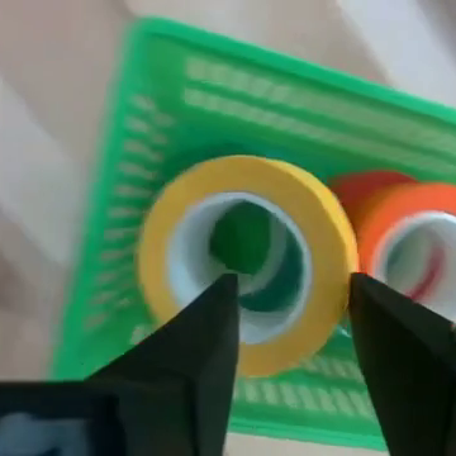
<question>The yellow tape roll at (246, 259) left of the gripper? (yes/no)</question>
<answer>yes</answer>
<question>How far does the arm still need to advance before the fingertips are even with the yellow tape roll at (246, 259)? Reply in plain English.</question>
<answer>The forward distance from the fingertips along the tool axis to the yellow tape roll at (246, 259) is 4.4 centimetres.</answer>
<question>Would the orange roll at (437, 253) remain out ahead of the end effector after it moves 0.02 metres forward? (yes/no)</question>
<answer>yes</answer>
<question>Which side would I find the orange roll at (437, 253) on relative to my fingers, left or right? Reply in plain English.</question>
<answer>With respect to the fingers, the orange roll at (437, 253) is located on the right.</answer>
